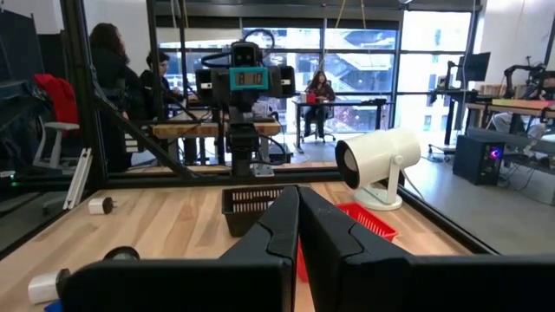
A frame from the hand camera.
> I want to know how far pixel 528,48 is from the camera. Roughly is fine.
3.5 meters
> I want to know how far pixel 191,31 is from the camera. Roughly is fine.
3.9 meters
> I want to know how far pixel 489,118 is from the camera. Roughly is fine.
3.2 meters
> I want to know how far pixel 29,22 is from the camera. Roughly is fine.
2.9 meters
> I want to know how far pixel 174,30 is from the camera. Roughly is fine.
3.6 meters
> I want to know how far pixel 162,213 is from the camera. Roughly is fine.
0.6 meters
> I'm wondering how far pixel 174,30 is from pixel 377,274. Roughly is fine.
4.1 meters
